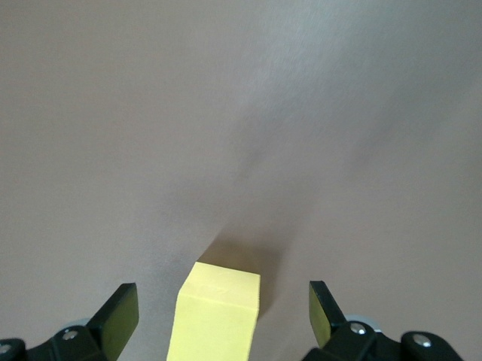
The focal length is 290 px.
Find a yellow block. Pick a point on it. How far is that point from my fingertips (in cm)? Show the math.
Where the fingertips would meet: at (223, 287), depth ≈ 16.4 cm
Yellow block: at (218, 297), depth ≈ 22.9 cm
Ahead = object depth - fingertip depth = 22.9 - 16.4 = 6.5 cm
Right of the fingertips ≈ -0.8 cm
Down from the fingertips ≈ 3.2 cm
Straight-line distance = sqrt(ahead^2 + right^2 + down^2) = sqrt(6.5^2 + (-0.8)^2 + 3.2^2) = 7.3 cm
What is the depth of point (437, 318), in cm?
26.6
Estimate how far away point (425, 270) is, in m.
0.261
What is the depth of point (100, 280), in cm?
28.6
